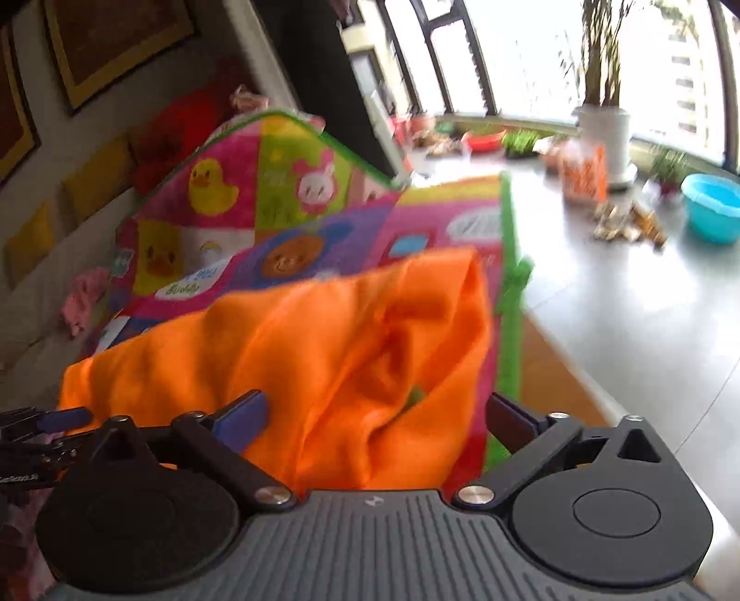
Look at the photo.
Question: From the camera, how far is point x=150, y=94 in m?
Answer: 1.04

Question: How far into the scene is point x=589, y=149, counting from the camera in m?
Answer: 1.23

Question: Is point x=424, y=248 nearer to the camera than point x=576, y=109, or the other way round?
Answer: point x=424, y=248

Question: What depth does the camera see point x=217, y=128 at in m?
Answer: 0.93

